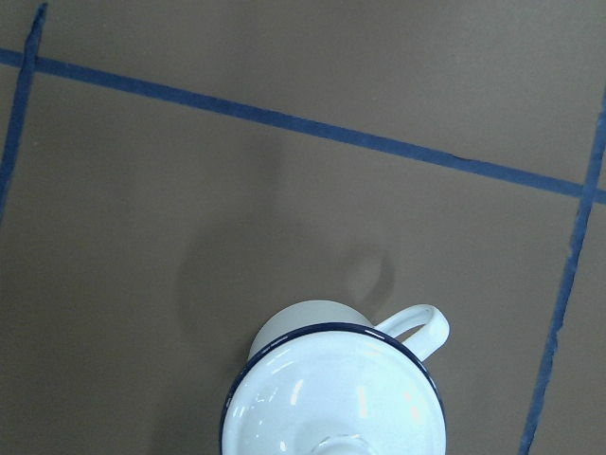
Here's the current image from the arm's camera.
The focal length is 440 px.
> Say whether point (469, 211) is located less than 200mm from the camera that shot this.
no
> Now determine: point (320, 349) or point (575, 166), which is farther from the camera?
point (575, 166)
> What's the as-the-crow-flies distance from point (320, 349) to point (112, 292)? I need it in millimeters. A rough figure will do.
172mm
> What's the camera depth reading for point (365, 27)? I need it in millimeters. A rough figure will do.
300mm
> How far does point (469, 211) sit from point (575, 166)? I need it in millimeters. A rough figure will do.
83mm
